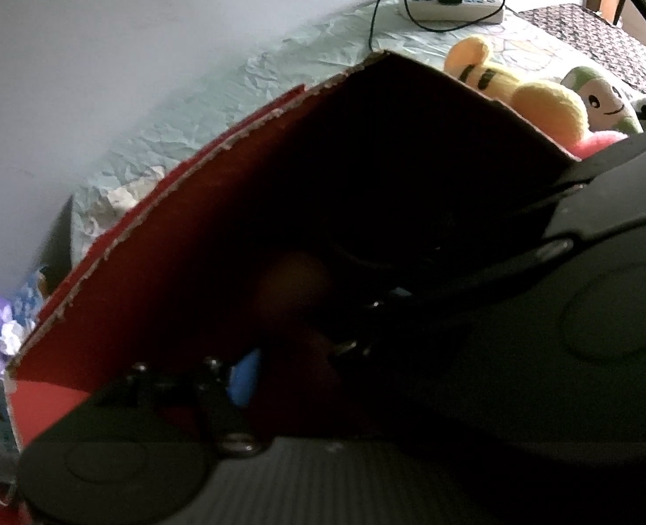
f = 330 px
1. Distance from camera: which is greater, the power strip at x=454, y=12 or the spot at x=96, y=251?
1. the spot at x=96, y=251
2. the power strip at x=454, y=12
2
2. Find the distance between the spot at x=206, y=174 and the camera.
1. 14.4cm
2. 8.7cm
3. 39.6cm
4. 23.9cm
1
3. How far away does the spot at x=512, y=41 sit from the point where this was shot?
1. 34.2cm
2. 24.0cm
1
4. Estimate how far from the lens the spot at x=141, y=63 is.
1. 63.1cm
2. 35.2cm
2
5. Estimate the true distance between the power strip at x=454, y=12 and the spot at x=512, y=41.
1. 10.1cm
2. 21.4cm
1
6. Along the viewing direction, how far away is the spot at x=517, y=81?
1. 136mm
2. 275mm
1
